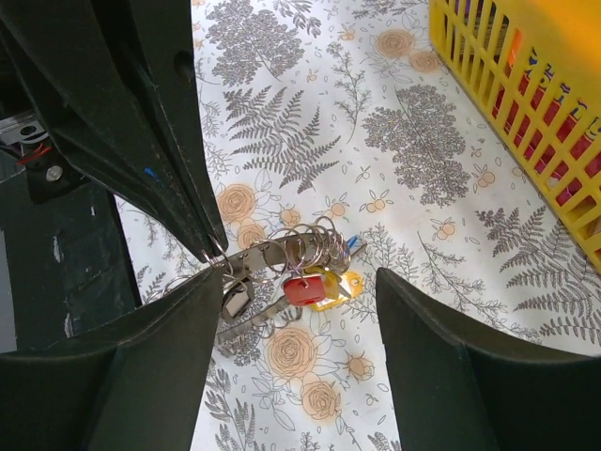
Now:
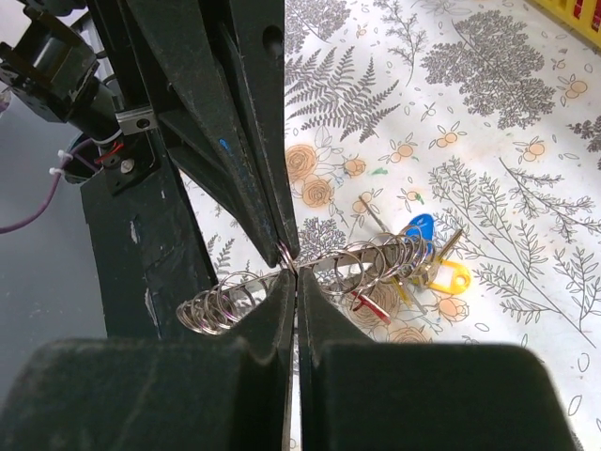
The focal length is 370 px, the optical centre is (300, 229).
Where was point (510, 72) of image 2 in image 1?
[437, 151]
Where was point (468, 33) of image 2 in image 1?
[407, 103]
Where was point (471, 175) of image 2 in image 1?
[392, 244]
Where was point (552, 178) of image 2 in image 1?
[457, 258]
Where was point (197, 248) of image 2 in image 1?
[126, 276]
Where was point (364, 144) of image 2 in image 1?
[301, 195]
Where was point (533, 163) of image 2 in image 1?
[444, 242]
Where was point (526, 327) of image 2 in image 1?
hidden
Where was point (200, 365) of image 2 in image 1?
on the gripper
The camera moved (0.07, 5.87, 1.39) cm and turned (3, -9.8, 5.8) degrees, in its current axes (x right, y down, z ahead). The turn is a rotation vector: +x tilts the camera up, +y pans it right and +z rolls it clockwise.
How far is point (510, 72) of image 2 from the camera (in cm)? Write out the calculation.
Same point in image 1: (437, 151)
Lens distortion: small
Corrected for the turn = (437, 151) rotated by (-3, 9.8, -5.8) degrees = (504, 148)
Parallax in y = 148 - 72 = 76 px
Pixels from centre = 148 - 229 = -81 px
Depth = (focal length * move down - pixels from centre * move ahead) / parallax = (370 * 5.87 - (-81) * 1.39) / 76 = (2171.9 - (-112.59)) / 76 = 2284.49 / 76 = 30.1 cm
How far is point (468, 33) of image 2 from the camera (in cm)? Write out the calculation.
Same point in image 1: (407, 103)
Lens distortion: small
Corrected for the turn = (407, 103) rotated by (-3, 9.8, -5.8) degrees = (464, 103)
Parallax in y = 103 - 33 = 70 px
Pixels from centre = 103 - 229 = -126 px
Depth = (focal length * move down - pixels from centre * move ahead) / parallax = (370 * 5.87 - (-126) * 1.39) / 70 = (2171.9 - (-175.14)) / 70 = 2347.04 / 70 = 33.5 cm
